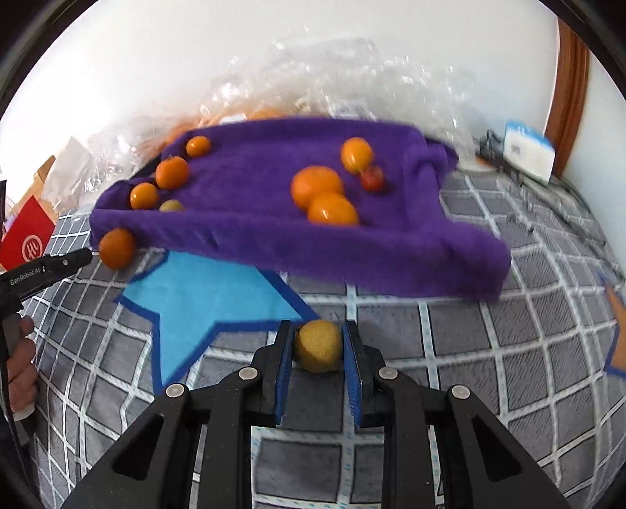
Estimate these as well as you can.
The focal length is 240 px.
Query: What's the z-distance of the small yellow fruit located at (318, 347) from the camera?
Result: 10.6 centimeters
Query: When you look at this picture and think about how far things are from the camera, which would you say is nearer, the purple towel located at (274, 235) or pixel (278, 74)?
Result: The purple towel located at (274, 235)
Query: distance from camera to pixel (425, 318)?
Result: 12.6 centimeters
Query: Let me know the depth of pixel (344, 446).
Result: 8.7 centimeters
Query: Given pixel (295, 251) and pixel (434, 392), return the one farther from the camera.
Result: Pixel (295, 251)
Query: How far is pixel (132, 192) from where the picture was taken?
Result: 19.6 centimeters
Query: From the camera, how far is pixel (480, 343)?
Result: 11.0 centimeters
